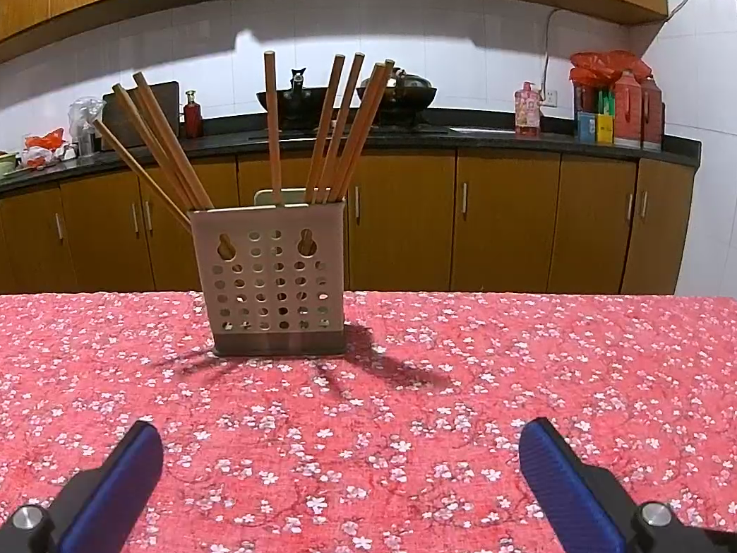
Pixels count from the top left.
Of the chopstick near [334, 149] and the red floral cloth, which is a longer way from the camera?
The chopstick
width of the perforated holder? Round it.
~13 cm
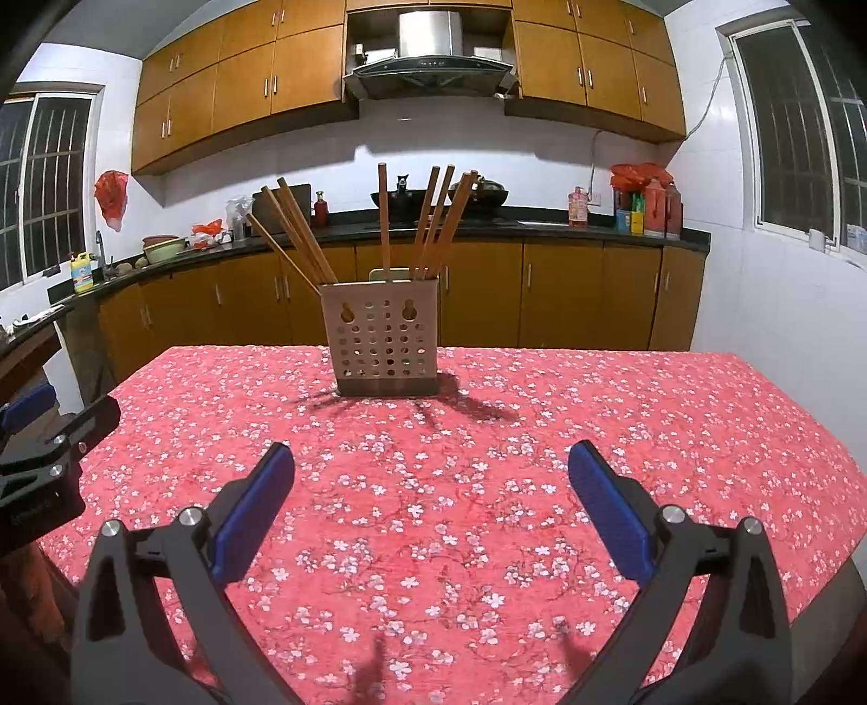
Of the perforated holder and the stick near [428, 241], which is a longer way from the camera?
The perforated holder
